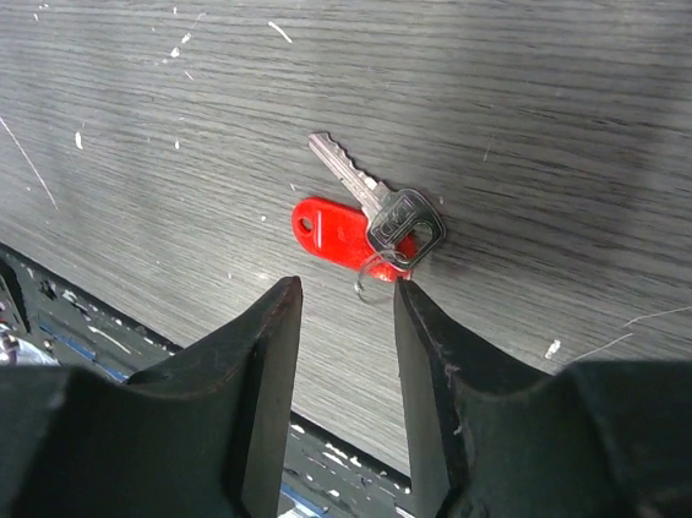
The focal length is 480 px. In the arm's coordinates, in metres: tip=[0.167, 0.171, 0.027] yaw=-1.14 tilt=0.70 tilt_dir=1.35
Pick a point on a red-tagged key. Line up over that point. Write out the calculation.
Red-tagged key: at (379, 210)
Going straight down, the gripper lands at: (371, 267)
Gap right in the image ≈ 0.002 m
Gap up in the image ≈ 0.021 m
Image right, in the arm's axes = (cos(yaw), sin(yaw)) = (cos(-1.14), sin(-1.14)) = (0.418, -0.909)
Image up, in the arm's axes = (-sin(yaw), cos(yaw)) = (0.909, 0.418)
Move = gap right · image right + gap up · image up = 0.002 · (0.418, -0.909) + 0.021 · (0.909, 0.418) = (0.020, 0.007) m
New position = tip + move = (0.167, 0.171) + (0.020, 0.007) = (0.187, 0.178) m
Distance to move = √(0.020² + 0.007²) = 0.021 m
Lined up already (within 0.02 m)? 0.021 ≥ 0.02, so no
